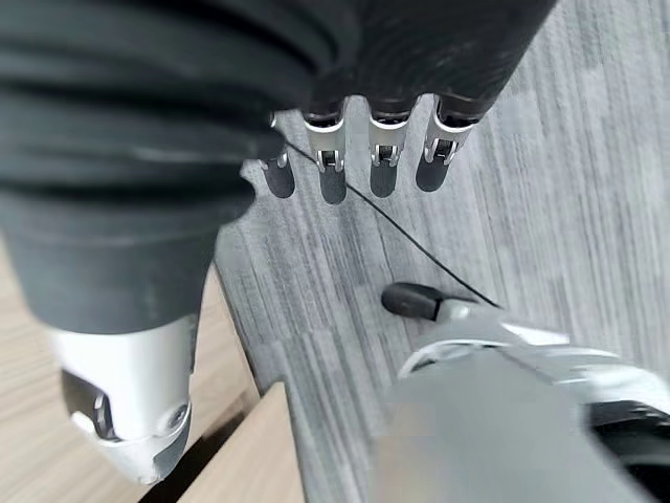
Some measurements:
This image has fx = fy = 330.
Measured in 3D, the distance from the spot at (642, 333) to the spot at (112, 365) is 82.1 cm.
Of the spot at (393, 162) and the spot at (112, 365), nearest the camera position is the spot at (112, 365).
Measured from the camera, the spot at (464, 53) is 7.5 cm away.
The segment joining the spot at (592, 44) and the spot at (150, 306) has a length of 72.9 cm.
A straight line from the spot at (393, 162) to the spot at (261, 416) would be 59.0 cm long.
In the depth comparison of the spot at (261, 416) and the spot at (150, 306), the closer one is the spot at (150, 306).
